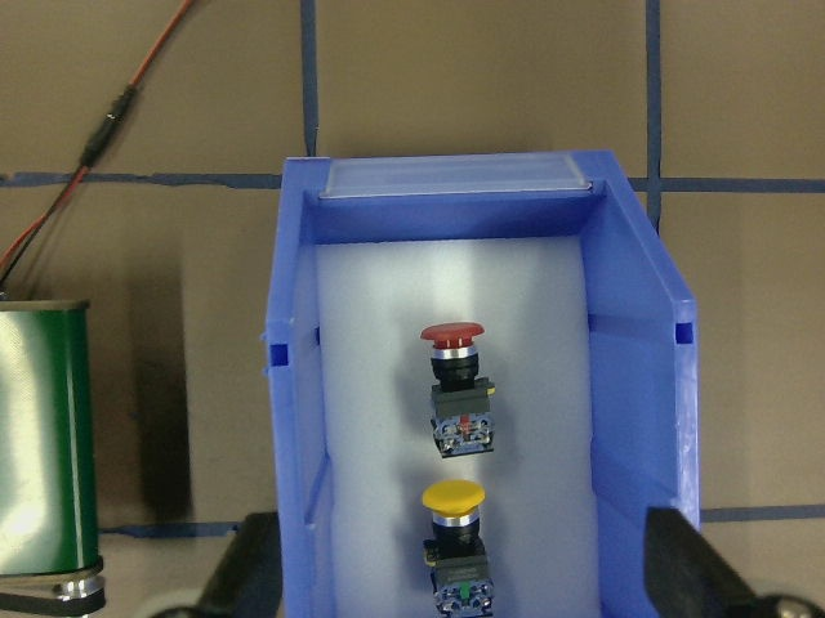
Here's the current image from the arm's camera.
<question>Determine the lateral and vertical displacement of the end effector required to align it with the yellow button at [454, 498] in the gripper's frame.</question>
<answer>Right: 1.1 cm, down: 7.9 cm</answer>
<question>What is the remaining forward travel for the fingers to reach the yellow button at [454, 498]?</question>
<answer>About 19.4 cm</answer>
